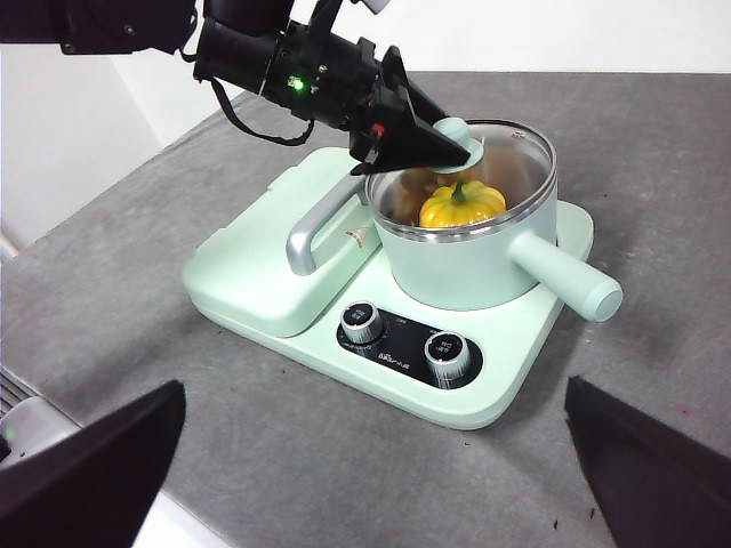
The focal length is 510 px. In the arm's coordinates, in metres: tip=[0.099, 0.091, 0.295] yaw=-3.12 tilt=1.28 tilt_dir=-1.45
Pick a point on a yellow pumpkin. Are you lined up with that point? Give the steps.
Yellow pumpkin: at (463, 202)
Going straight down, the gripper lands: below the image
Error right in the image ≈ 0.033 m
Error up in the image ≈ 0.316 m
Image right, in the arm's axes = (cos(yaw), sin(yaw)) = (cos(-3.12), sin(-3.12)) = (-1.000, -0.022)
Image up, in the arm's axes = (-sin(yaw), cos(yaw)) = (0.022, -1.000)
Move = error right × image right + error up × image up = 0.033 × (-1.000, -0.022) + 0.316 × (0.022, -1.000) = (-0.026, -0.317) m
Target = tip + move = (0.099, 0.091) + (-0.026, -0.317) = (0.073, -0.226) m
Distance to move = √((-0.026)² + (-0.317)²) = 0.318 m
Lined up (within 0.02 m)? 0.318 ≥ 0.02, so no
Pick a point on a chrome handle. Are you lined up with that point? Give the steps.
Chrome handle: at (351, 185)
Going straight down, the gripper lands: below the image
Error right in the image ≈ -0.065 m
Error up in the image ≈ 0.355 m
Image right, in the arm's axes = (cos(yaw), sin(yaw)) = (cos(-3.12), sin(-3.12)) = (-1.000, -0.022)
Image up, in the arm's axes = (-sin(yaw), cos(yaw)) = (0.022, -1.000)
Move = error right × image right + error up × image up = -0.065 × (-1.000, -0.022) + 0.355 × (0.022, -1.000) = (0.073, -0.354) m
Target = tip + move = (0.099, 0.091) + (0.073, -0.354) = (0.172, -0.263) m
Distance to move = √(0.073² + (-0.354)²) = 0.361 m
Lined up (within 0.02 m)? 0.361 ≥ 0.02, so no
